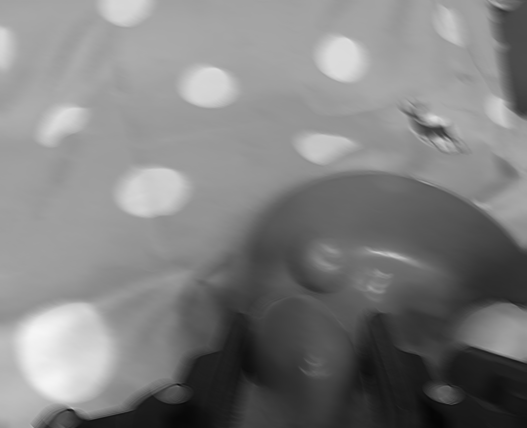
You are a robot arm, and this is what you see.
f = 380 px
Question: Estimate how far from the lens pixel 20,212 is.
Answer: 12.5 inches

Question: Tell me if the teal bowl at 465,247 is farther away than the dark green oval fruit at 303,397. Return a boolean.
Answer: true

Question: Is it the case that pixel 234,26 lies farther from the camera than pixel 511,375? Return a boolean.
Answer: true

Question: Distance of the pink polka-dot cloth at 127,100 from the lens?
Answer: 17.5 inches

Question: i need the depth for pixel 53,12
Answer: 15.7 inches

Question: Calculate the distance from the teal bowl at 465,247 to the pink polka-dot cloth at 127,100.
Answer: 16.4 inches

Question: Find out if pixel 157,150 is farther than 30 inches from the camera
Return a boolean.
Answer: false

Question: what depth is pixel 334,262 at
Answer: 10.6 inches

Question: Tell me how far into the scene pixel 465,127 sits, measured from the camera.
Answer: 20.1 inches

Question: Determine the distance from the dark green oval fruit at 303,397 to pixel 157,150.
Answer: 13.8 inches

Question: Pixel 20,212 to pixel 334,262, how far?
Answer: 11.8 inches

